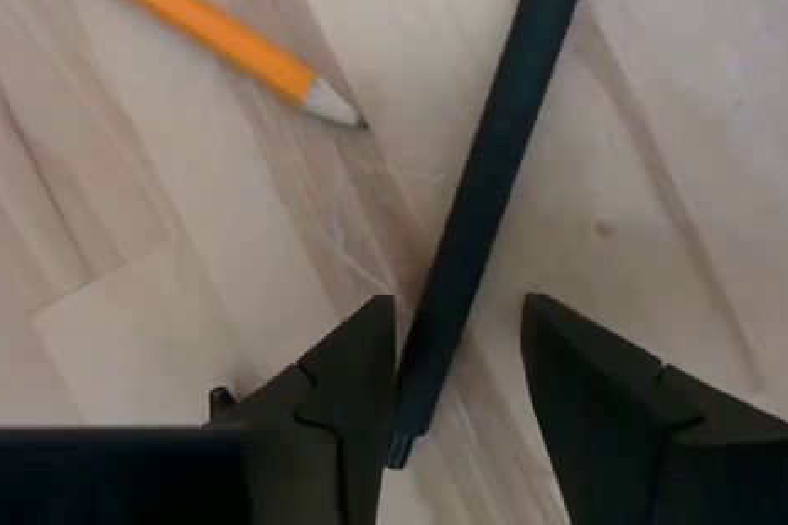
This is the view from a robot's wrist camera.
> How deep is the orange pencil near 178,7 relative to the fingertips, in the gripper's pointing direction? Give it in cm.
Approximately 0.8 cm.
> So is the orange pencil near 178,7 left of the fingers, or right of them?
Going by the photo, left.
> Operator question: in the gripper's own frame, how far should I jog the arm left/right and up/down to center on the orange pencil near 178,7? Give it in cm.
The gripper should go 5.1 cm left and 5.8 cm up.
